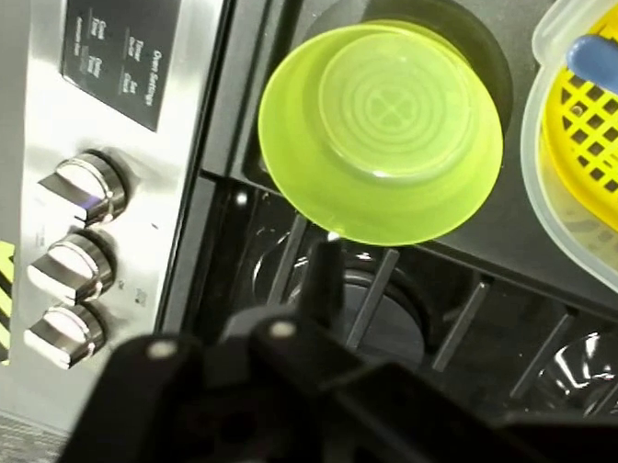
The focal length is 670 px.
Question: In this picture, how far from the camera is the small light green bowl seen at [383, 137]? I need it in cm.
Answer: Looks like 37.4 cm.

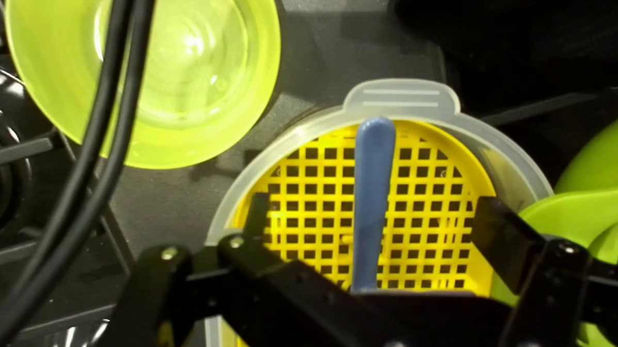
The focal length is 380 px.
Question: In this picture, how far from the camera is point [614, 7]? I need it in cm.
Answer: Looks like 15.4 cm.

